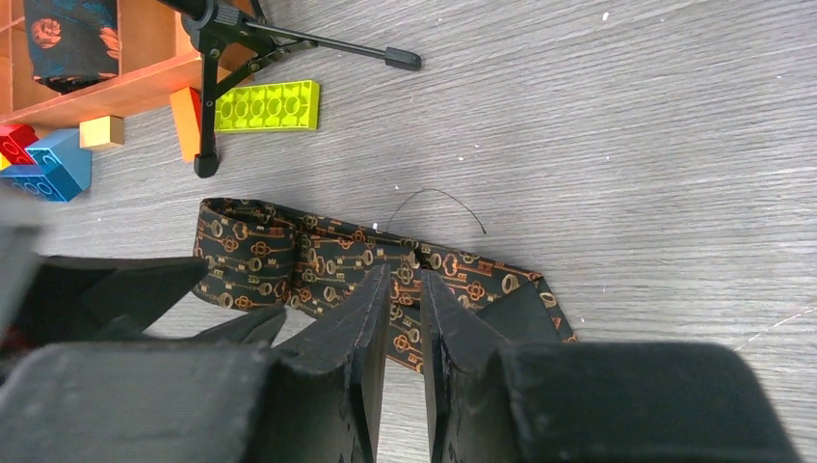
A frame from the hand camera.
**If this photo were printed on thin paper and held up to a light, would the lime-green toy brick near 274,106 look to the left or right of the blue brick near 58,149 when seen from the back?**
left

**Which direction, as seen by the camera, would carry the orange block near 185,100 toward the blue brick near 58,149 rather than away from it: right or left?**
left

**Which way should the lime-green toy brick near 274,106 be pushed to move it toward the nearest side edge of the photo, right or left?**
left

